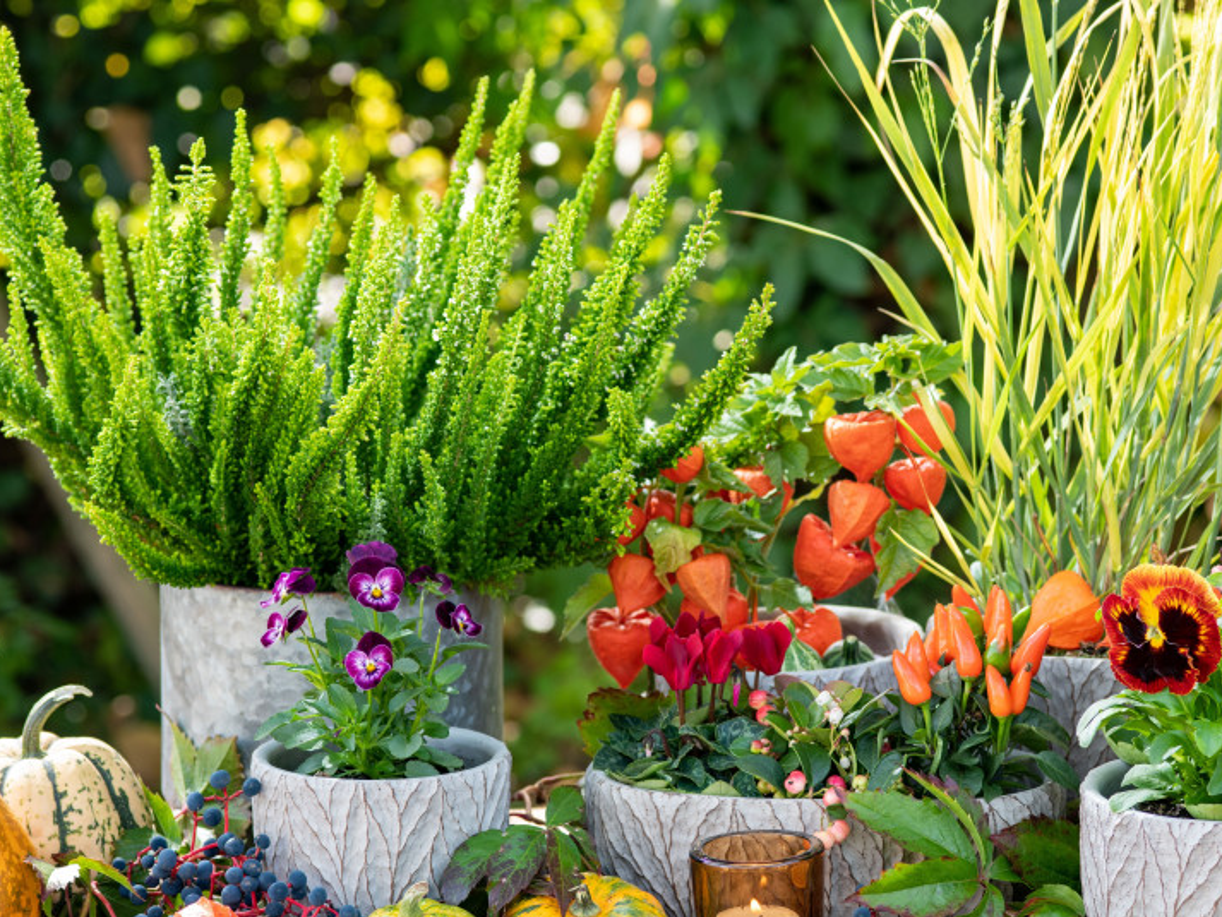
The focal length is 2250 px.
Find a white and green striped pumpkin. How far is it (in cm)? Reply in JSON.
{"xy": [62, 785], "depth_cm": 110.5}
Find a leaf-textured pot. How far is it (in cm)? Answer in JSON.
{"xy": [691, 820], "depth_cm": 105.9}
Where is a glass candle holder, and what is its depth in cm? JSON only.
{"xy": [758, 895], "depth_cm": 99.7}
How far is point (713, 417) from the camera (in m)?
1.14
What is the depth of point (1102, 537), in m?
1.21
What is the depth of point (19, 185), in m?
1.17
